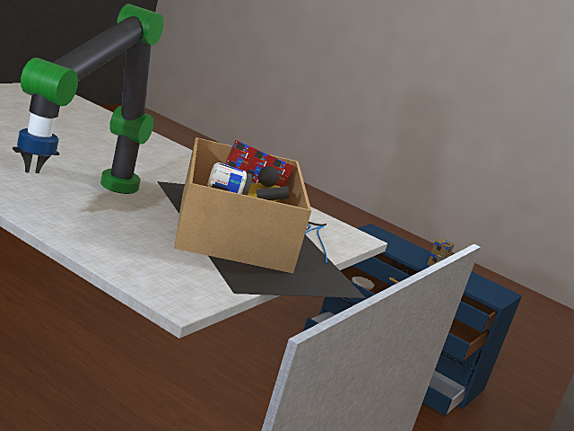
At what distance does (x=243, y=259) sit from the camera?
77.47 inches

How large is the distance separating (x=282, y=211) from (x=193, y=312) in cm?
37.7

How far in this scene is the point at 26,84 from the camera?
5.569ft

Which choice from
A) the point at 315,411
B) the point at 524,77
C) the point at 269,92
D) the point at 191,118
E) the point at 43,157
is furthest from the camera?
the point at 191,118

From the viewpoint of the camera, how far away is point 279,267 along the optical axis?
1.98 meters

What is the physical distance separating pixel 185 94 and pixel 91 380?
151.72 inches

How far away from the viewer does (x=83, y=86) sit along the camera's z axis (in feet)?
20.52

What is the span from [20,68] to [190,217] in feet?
13.99

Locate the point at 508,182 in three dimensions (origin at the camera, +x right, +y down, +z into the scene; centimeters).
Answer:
(140.8, -20.8, 509.3)

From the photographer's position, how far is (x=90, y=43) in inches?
71.98

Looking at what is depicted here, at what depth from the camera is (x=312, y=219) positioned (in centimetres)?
239.6

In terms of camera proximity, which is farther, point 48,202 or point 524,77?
point 524,77

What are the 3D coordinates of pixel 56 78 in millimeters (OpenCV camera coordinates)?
(-480, -286, 1676)

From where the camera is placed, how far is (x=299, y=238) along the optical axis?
6.420ft

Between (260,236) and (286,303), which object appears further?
(286,303)

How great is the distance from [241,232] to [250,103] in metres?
4.30

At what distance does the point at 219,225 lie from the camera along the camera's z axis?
6.335 ft
